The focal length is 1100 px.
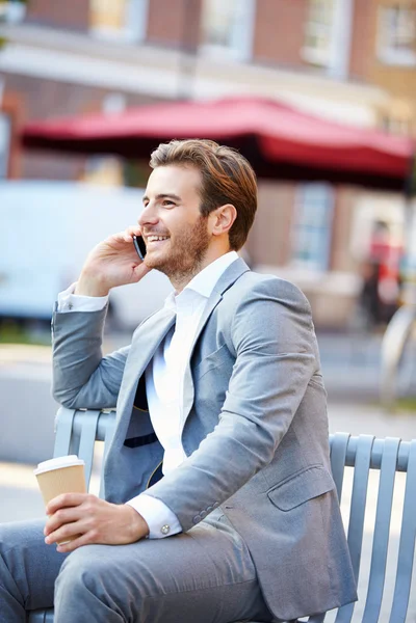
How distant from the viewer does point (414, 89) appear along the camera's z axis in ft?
87.6

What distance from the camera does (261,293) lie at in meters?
2.68

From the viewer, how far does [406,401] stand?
10.7m

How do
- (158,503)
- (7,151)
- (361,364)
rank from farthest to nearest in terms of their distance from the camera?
1. (7,151)
2. (361,364)
3. (158,503)

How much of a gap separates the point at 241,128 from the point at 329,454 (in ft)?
22.1

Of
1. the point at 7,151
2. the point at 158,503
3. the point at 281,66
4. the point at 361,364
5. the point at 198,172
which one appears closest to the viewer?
the point at 158,503

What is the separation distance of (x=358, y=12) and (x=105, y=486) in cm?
2281

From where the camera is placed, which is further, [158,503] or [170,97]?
[170,97]

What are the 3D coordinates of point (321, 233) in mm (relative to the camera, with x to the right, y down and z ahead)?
(2476, -1707, 23875)

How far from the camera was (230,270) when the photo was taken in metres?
2.86

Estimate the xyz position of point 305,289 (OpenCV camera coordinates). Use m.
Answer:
(1.90, -0.44, 21.50)

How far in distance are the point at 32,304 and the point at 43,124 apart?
12.8 ft

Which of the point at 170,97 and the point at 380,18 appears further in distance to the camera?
the point at 380,18

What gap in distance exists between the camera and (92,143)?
421 inches

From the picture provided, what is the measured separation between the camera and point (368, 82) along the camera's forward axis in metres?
25.0

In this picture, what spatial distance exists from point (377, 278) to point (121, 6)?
711cm

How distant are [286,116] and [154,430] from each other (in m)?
7.24

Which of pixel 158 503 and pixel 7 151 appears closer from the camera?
pixel 158 503

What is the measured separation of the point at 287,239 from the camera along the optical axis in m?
23.2

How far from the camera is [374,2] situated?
1051 inches

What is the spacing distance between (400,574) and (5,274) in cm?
1235

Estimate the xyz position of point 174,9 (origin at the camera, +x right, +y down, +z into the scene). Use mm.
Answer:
(-655, -5855, 21281)

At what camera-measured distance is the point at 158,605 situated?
238 cm
